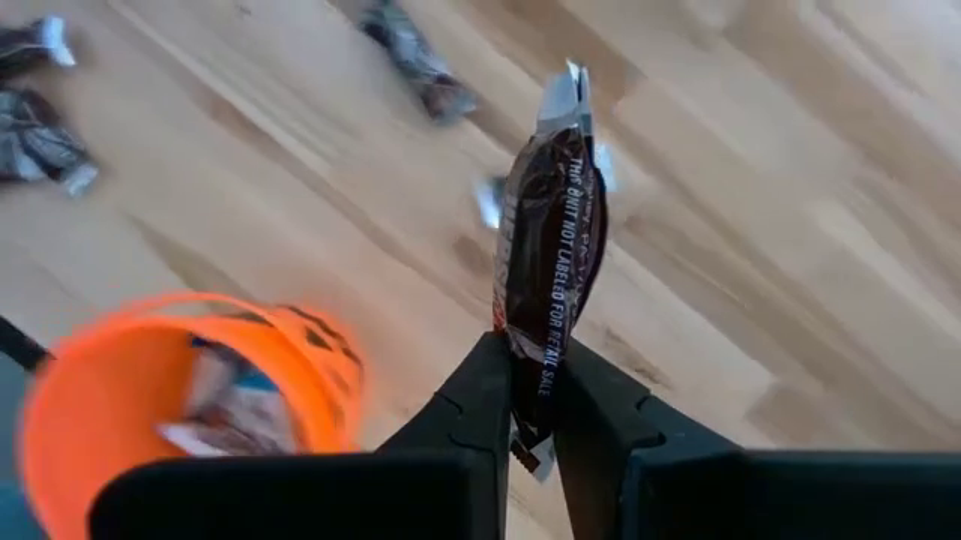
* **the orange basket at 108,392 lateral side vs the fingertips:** Left.
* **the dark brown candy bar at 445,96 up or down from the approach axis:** Up.
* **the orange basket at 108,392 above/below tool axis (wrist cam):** Down 8.9 cm.
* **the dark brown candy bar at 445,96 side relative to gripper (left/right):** Left.
